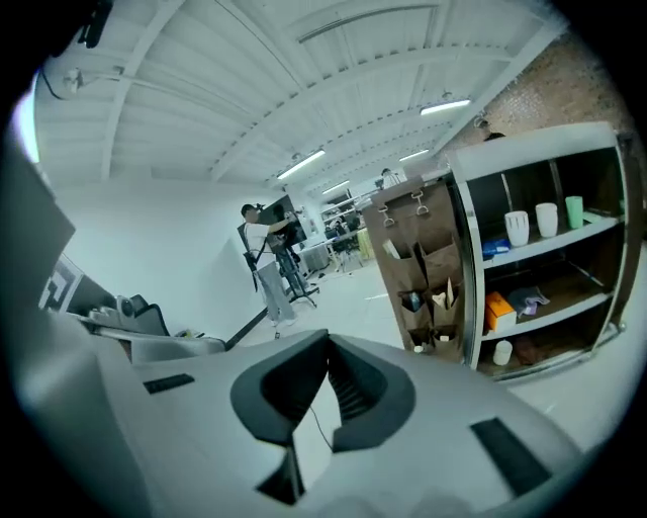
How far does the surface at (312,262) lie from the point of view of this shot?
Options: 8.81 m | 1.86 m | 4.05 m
4.05 m
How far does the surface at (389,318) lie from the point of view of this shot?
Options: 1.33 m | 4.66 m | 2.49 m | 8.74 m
1.33 m
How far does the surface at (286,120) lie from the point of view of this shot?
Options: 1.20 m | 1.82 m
1.82 m
